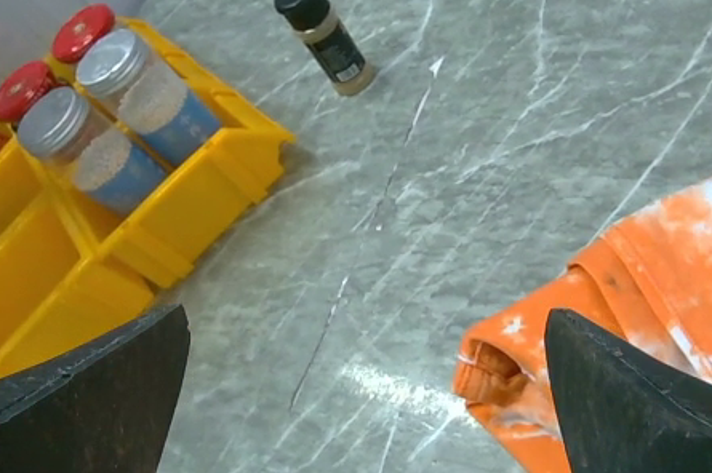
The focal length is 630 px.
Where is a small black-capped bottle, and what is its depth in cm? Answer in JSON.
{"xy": [303, 2], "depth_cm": 48.6}
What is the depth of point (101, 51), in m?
0.476
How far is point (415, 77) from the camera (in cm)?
54.3
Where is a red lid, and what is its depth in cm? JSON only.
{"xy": [96, 18], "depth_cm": 54.9}
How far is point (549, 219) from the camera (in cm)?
41.8
